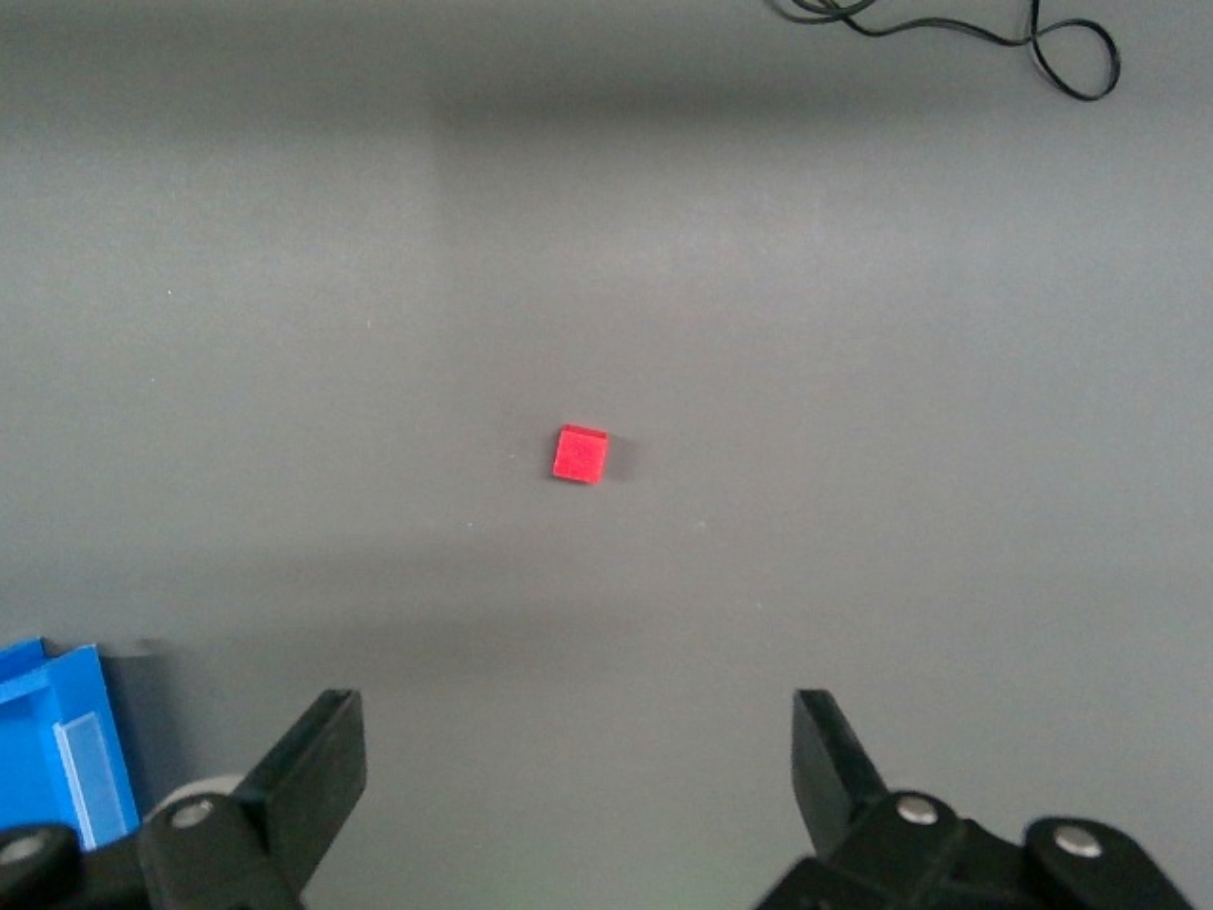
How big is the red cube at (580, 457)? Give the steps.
Physical size ≈ 4.2 cm
Edge pixels: (575, 481), (586, 429)
Size in the image = sqrt((586 - 575)^2 + (481 - 429)^2) = 53 px
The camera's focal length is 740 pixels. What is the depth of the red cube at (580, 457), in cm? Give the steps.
Depth = focal length * physical size / size in the image = 740 * 4.2 / 53 = 58.6 cm
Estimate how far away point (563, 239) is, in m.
0.568
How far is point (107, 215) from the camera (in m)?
0.553
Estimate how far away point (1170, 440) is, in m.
0.608
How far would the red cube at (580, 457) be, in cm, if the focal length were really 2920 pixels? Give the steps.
Depth = focal length * physical size / size in the image = 2920 * 4.2 / 53 = 231.4 cm
